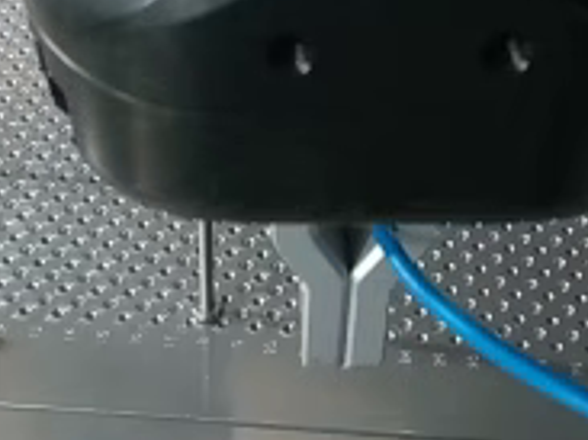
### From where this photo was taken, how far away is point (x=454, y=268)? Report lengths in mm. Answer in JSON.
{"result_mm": 627}

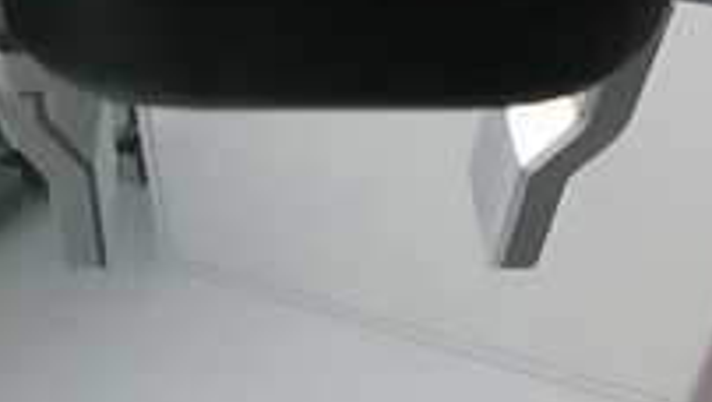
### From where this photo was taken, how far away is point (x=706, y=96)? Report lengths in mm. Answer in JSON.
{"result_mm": 1334}

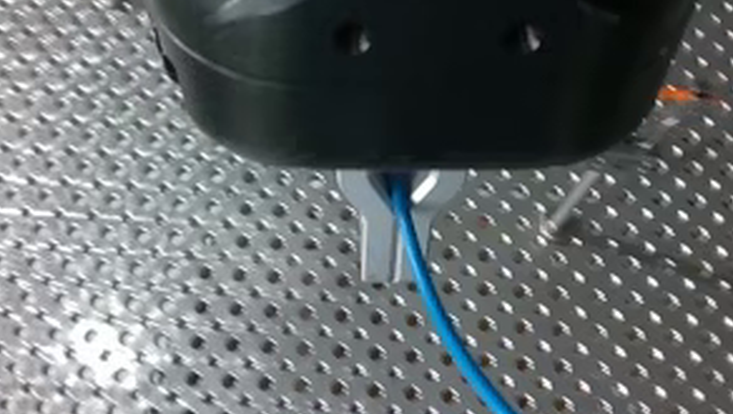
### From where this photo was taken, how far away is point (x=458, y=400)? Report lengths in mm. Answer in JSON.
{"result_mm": 413}

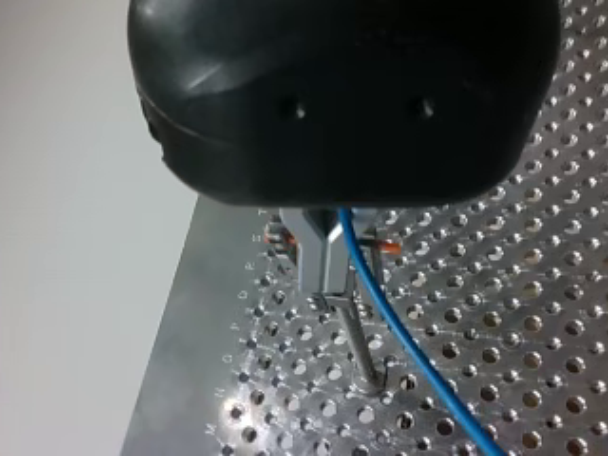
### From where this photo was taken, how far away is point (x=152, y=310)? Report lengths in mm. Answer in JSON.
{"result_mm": 365}

